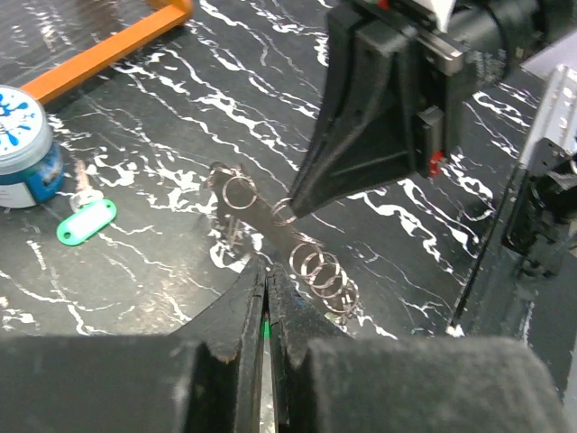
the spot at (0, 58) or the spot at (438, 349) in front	spot at (438, 349)
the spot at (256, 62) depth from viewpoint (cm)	44.8
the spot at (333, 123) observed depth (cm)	22.3
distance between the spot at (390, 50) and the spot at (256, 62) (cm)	30.7
